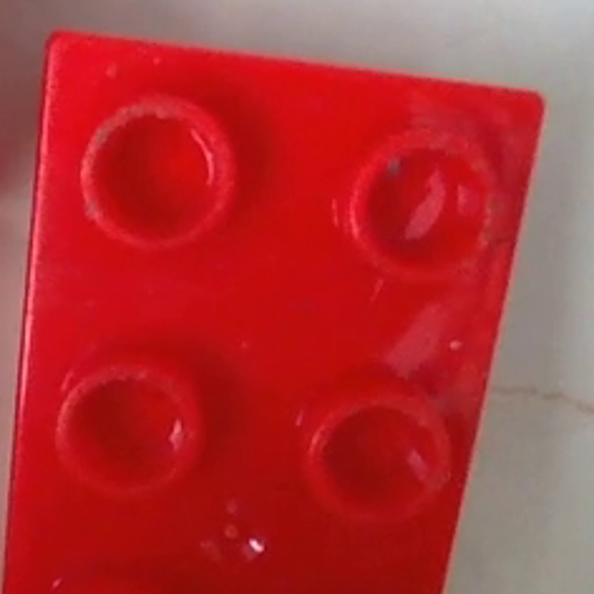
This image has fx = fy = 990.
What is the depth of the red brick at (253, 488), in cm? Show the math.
Actual span ≈ 3.2 cm
Endpoints: (13, 458), (458, 514)
Apparent span = √((458 - 13)² + (514 - 458)²) = 449 px
Depth = focal length · actual span / apparent span = 990 · 3.2 / 449 = 7.1 cm
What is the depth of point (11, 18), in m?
0.08
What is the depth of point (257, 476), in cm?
7.0
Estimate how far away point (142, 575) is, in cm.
7.2
